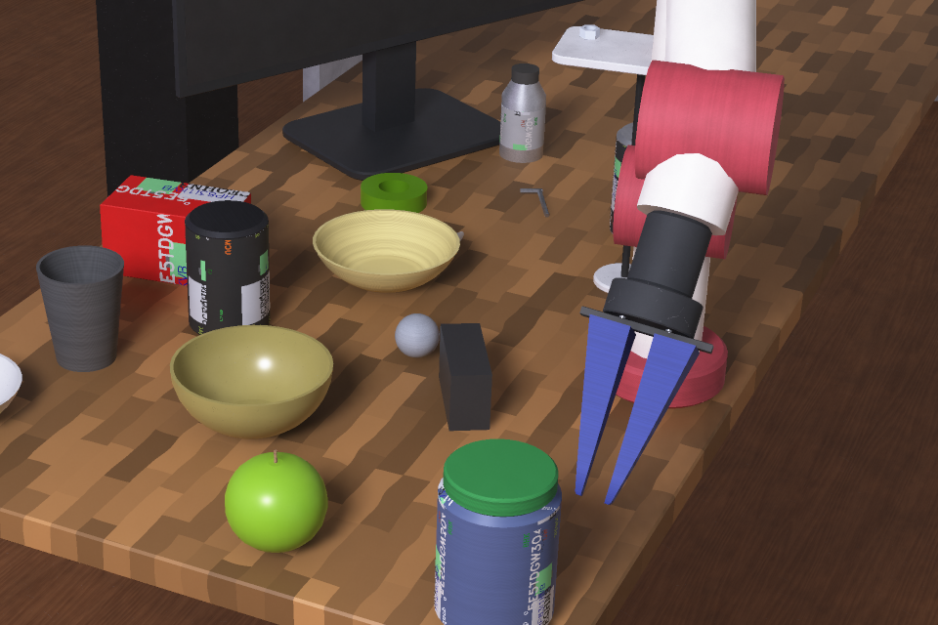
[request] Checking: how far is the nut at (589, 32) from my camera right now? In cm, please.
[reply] 177
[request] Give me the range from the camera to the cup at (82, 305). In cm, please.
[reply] 164
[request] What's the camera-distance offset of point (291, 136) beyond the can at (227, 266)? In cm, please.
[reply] 43
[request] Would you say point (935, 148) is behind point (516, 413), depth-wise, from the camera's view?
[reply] yes
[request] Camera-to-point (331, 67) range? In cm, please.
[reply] 390
